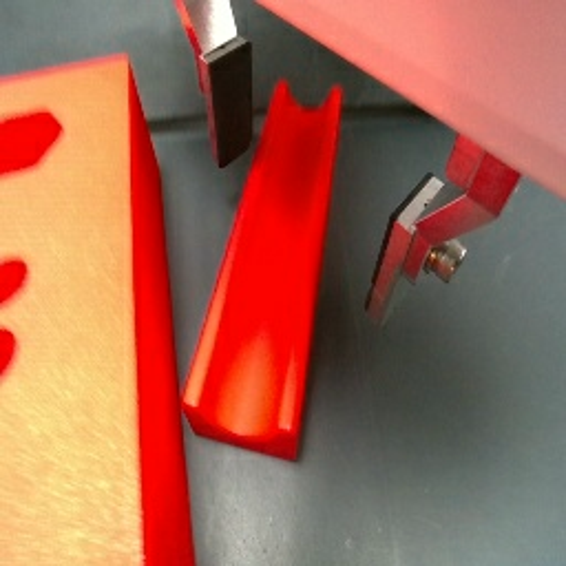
When the board near (67, 288) and the spot at pixel (341, 352) are compared by camera distance, the farther is the spot at pixel (341, 352).
Out of the spot at pixel (58, 368) and the spot at pixel (434, 328), closest to the camera is the spot at pixel (58, 368).
In this image, the depth of the spot at pixel (228, 96) is roughly 14.2cm.
